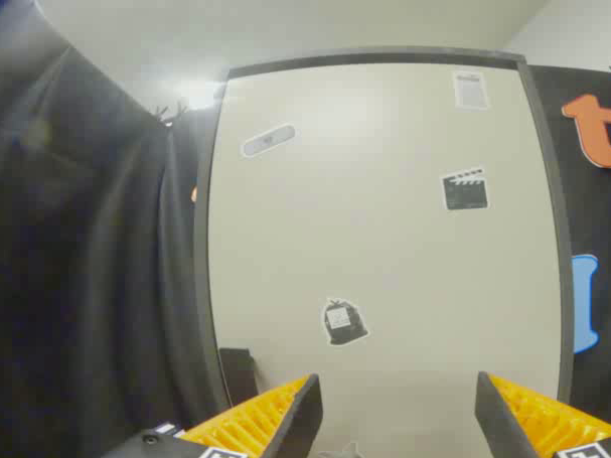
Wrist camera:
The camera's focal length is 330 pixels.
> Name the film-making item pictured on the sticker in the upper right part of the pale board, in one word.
Clapperboard
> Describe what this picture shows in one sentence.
A gripper with yellow ribbed fingers faces a pale, dark-framed board with a few stickers on it, with black fabric hanging to the left and colourful shapes on a dark surface to the right.
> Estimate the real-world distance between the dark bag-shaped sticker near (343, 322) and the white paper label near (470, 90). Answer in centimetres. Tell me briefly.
Estimated: 28.7 cm.
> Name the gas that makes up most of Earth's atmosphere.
Nitrogen
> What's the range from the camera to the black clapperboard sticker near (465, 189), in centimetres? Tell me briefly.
About 26.2 cm.
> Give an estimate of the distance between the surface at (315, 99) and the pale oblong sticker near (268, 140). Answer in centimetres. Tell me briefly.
Looks like 6.7 cm.
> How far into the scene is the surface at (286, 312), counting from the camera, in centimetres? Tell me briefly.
About 28.2 cm.
